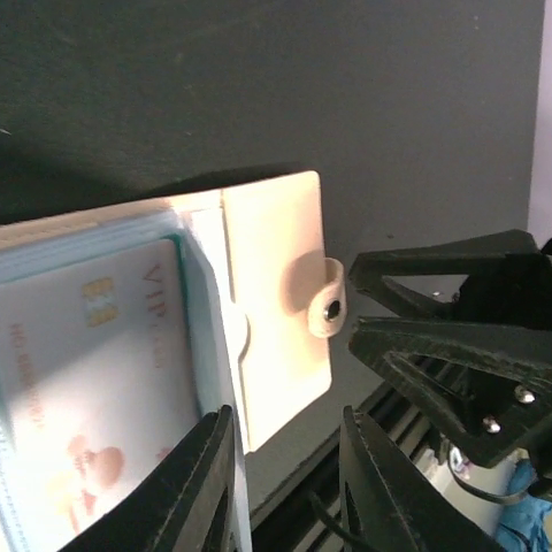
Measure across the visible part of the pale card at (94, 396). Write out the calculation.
Actual size ~ 5.3 cm
Opposite edges: (9, 415), (191, 375)
Apparent size = sqrt((191 - 9)**2 + (415 - 375)**2) = 186 px
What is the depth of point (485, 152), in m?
0.399
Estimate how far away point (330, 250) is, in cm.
21.8
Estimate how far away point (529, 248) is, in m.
0.195
